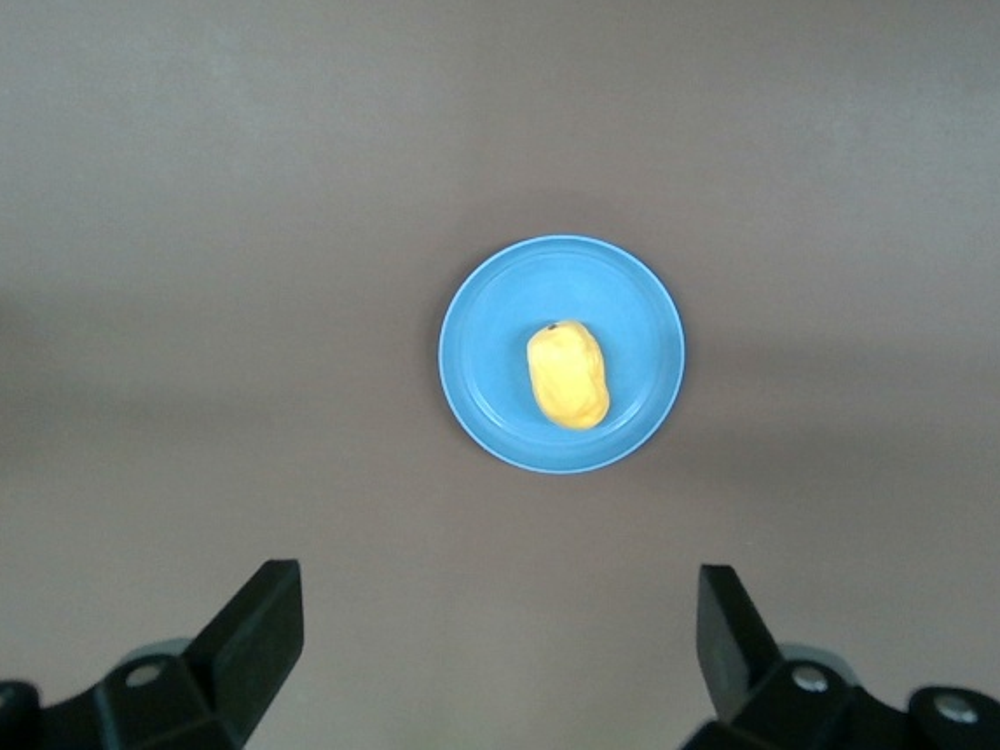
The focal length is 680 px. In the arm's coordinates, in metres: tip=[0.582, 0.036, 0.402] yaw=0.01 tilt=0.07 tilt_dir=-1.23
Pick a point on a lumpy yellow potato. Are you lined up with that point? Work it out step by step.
Lumpy yellow potato: pixel (564, 349)
Where the gripper would land: (522, 322)
Offset right in the image ≈ 0.032 m
Offset up in the image ≈ -0.016 m
Image right, in the arm's axes = (cos(yaw), sin(yaw)) = (cos(0.01), sin(0.01)) = (1.000, 0.010)
Image up, in the arm's axes = (-sin(yaw), cos(yaw)) = (-0.010, 1.000)
Move = offset right × image right + offset up × image up = 0.032 × (1.000, 0.010) + (-0.016) × (-0.010, 1.000) = (0.032, -0.016) m
Target = tip + move = (0.582, 0.036) + (0.032, -0.016) = (0.614, 0.020) m
Length of the move = √(0.032² + (-0.016)²) = 0.036 m
Lined up (within 0.02 m)? 0.036 ≥ 0.02, so no
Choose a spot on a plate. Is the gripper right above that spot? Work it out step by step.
Plate: pixel (543, 279)
Where the gripper would land: (522, 322)
Offset right in the image ≈ 0.017 m
Offset up in the image ≈ 0.034 m
Image right, in the arm's axes = (cos(yaw), sin(yaw)) = (cos(0.01), sin(0.01)) = (1.000, 0.010)
Image up, in the arm's axes = (-sin(yaw), cos(yaw)) = (-0.010, 1.000)
Move = offset right × image right + offset up × image up = 0.017 × (1.000, 0.010) + 0.034 × (-0.010, 1.000) = (0.017, 0.034) m
Target = tip + move = (0.582, 0.036) + (0.017, 0.034) = (0.599, 0.070) m
Length of the move = √(0.017² + 0.034²) = 0.038 m
Lined up (within 0.02 m)? 0.038 ≥ 0.02, so no
